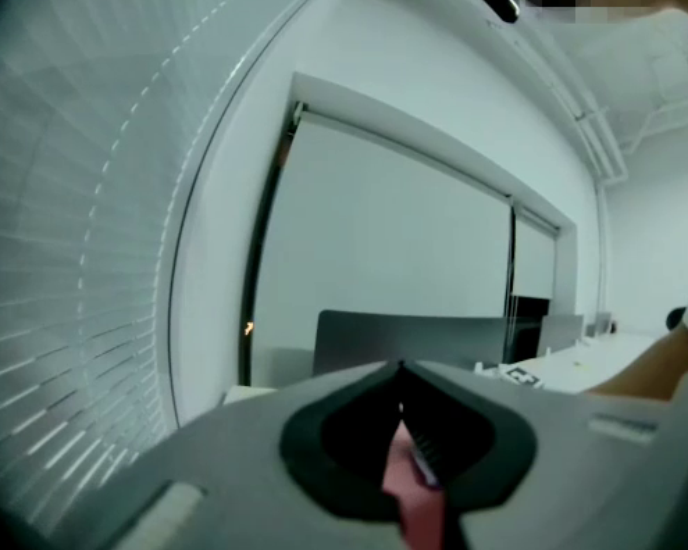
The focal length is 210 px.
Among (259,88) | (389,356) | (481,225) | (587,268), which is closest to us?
(259,88)

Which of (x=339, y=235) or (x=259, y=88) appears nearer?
(x=259, y=88)

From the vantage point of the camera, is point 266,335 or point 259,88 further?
point 266,335

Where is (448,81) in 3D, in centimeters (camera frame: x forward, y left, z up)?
(71.2, -46.9, 97.8)

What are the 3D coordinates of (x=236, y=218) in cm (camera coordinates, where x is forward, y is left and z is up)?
(52.1, 27.9, 13.9)

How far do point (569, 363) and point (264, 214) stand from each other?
1.685 metres

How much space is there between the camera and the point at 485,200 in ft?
3.130

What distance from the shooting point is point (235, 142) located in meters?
0.371

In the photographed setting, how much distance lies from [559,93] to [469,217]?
1.629 meters

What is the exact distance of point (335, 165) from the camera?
755 millimetres

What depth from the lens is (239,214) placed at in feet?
1.747

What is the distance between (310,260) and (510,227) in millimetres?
1206

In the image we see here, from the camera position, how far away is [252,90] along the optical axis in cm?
33.7

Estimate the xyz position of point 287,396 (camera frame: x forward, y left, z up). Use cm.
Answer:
(7.8, 2.4, -4.7)

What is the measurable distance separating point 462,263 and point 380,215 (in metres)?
0.483

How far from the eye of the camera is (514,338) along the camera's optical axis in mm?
1069

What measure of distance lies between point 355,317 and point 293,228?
37.1 centimetres

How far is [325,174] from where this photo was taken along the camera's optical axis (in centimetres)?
74.9

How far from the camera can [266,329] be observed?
711mm

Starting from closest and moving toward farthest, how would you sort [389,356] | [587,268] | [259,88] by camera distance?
[259,88]
[389,356]
[587,268]

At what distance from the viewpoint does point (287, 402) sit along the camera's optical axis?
0.074 metres

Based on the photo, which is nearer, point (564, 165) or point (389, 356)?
point (389, 356)

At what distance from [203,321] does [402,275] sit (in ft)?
2.242
